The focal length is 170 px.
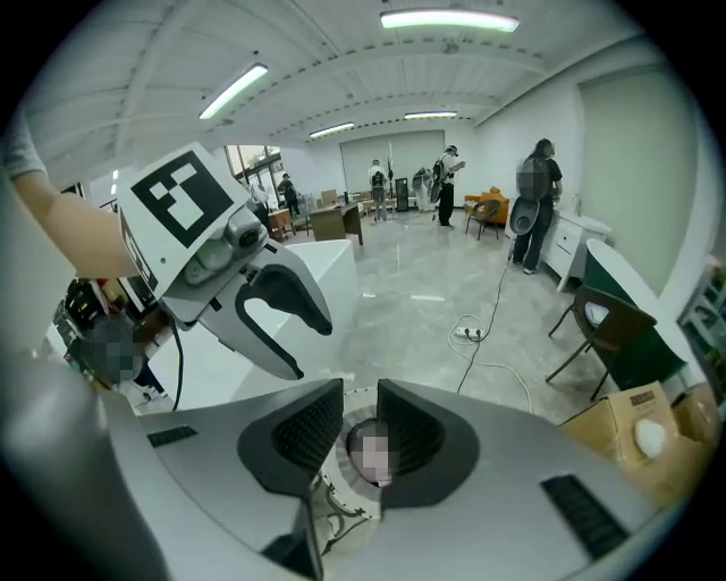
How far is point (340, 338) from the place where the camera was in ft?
4.253

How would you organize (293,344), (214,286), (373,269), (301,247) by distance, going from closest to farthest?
(214,286) < (293,344) < (301,247) < (373,269)

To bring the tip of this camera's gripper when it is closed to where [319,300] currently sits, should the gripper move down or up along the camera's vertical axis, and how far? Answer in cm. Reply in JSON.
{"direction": "up", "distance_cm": 4.8}

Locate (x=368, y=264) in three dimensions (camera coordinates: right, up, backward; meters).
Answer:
(0.125, 0.417, -2.318)

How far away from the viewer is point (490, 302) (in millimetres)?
1368

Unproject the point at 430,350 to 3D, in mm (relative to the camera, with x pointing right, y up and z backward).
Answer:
(501, -385, -1111)

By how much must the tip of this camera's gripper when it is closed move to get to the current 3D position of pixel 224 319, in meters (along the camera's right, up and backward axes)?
(-0.099, 0.034, -0.006)

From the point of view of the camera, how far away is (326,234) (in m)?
2.249

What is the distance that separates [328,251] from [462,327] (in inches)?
48.46

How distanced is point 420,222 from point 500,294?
289.6 cm

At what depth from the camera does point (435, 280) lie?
1.775 meters

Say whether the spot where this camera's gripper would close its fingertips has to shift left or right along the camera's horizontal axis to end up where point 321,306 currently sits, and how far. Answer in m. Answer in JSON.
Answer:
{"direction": "left", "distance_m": 0.033}

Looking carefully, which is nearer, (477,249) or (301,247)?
(301,247)

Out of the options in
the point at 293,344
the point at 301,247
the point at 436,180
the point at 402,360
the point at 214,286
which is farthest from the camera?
the point at 436,180

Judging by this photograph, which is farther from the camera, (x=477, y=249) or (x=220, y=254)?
(x=477, y=249)

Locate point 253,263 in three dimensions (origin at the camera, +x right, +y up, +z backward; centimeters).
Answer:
(-9.6, 2.9, -14.0)

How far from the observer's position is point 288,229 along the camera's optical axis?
15.469 ft

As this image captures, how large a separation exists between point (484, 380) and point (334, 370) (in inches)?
38.73

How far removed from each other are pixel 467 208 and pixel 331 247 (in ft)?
14.737

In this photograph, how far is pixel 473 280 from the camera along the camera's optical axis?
1675 mm

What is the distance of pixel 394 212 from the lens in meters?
5.077

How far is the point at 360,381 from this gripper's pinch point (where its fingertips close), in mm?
1036

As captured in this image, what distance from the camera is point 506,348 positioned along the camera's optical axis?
969 millimetres

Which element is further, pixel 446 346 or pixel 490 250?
pixel 490 250

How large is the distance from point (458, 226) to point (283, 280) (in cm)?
418.2

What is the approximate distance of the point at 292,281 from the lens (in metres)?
0.169

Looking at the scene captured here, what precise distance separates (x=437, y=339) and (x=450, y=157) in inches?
138.38
